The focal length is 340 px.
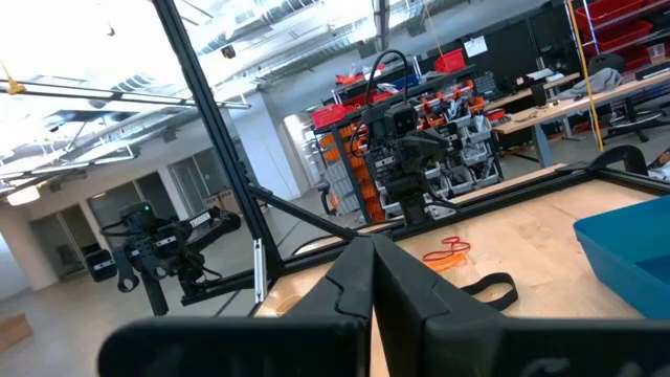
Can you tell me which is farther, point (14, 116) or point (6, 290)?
point (6, 290)

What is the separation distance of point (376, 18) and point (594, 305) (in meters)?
4.495

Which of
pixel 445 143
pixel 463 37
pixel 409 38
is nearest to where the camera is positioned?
pixel 445 143

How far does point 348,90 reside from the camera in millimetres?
3318

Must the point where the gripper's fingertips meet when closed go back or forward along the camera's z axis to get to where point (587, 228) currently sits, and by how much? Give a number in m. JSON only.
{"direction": "forward", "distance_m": 0.297}

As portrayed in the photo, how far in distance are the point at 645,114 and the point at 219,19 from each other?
4.215 metres

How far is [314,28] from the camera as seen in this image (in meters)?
4.217

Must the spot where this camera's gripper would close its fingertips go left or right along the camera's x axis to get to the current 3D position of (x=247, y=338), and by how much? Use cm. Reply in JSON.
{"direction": "left", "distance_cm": 2.0}

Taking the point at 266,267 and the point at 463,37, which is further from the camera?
the point at 463,37

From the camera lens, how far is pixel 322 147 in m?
2.803

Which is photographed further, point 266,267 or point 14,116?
point 14,116

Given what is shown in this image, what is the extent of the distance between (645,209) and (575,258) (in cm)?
10.2

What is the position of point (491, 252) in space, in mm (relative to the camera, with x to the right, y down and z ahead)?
(254, 103, 555)

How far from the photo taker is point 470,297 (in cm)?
6.5

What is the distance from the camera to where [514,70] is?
3.701m

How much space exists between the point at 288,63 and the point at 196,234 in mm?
4066

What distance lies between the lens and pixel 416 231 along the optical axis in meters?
0.753

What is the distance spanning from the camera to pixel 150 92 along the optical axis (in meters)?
4.169

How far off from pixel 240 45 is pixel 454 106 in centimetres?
308.5

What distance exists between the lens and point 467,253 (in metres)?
0.585

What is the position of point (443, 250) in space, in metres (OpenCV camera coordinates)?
(0.196, 0.112, 0.625)

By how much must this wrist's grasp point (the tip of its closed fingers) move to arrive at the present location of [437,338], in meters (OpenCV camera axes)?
(0.005, 0.004, -0.057)

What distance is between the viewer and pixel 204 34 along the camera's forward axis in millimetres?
3533

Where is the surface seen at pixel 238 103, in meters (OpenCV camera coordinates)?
(-1.362, -1.203, 4.689)

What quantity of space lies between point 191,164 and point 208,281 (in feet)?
13.823

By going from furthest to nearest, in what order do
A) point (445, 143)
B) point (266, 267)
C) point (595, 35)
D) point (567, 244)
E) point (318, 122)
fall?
point (595, 35)
point (318, 122)
point (266, 267)
point (445, 143)
point (567, 244)

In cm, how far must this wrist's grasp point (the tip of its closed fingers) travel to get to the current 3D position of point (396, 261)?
2.6
